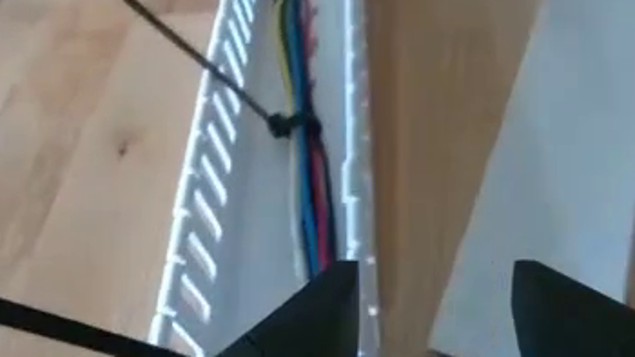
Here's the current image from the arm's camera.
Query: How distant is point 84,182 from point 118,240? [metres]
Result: around 0.035 m
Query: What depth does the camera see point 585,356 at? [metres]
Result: around 0.073 m
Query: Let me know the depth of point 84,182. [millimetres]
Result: around 240 mm
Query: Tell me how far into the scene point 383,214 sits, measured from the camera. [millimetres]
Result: around 206 mm
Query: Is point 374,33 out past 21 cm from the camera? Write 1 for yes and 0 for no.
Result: 1
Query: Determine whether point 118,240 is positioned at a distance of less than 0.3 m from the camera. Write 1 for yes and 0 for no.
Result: 1
